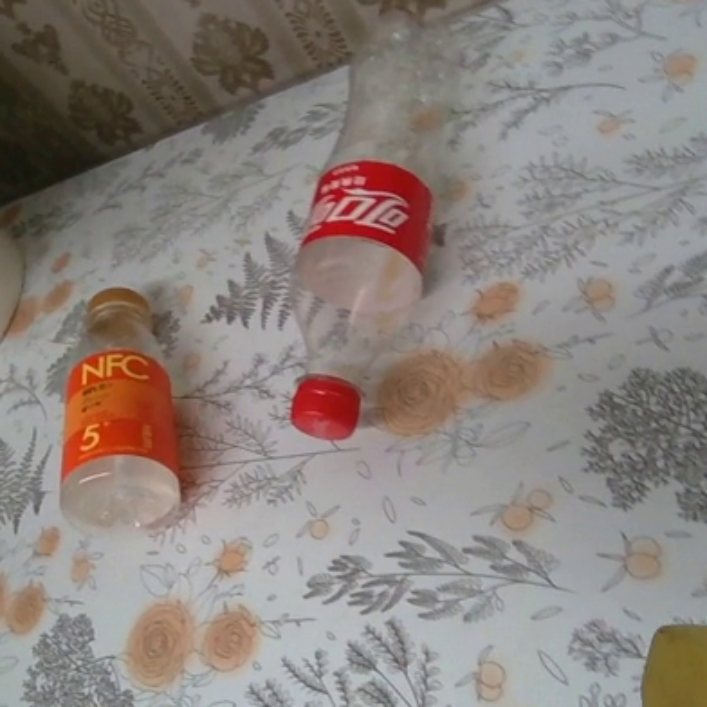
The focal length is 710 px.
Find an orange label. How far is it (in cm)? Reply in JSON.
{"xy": [119, 392], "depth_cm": 36.0}
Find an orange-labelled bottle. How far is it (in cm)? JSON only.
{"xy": [119, 459], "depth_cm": 34.1}
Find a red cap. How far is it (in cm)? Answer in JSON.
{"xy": [327, 404], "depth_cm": 30.1}
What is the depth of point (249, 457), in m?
0.365
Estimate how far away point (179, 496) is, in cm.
37.7
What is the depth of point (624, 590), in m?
0.244
